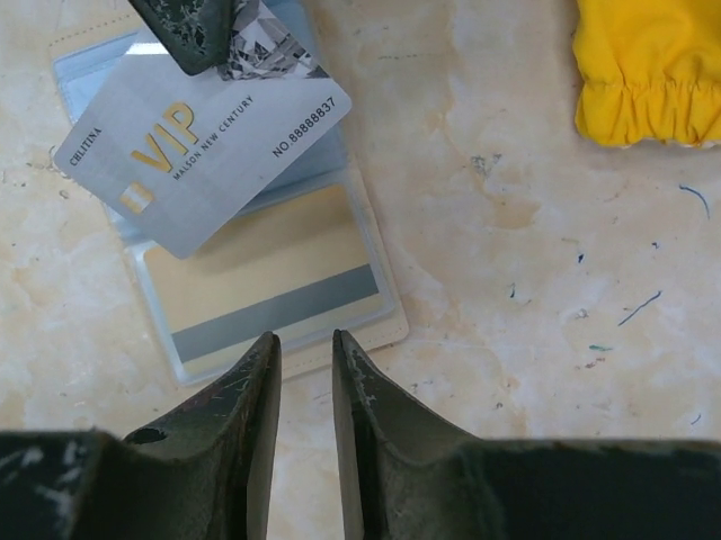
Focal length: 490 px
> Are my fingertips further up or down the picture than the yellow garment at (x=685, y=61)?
In the picture, the fingertips appear further down.
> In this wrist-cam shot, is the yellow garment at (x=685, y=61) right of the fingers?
yes
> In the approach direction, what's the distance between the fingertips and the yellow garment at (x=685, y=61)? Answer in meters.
About 0.095 m, forward only.
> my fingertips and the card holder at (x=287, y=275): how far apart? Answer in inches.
Around 2.2 in to the card holder at (x=287, y=275).
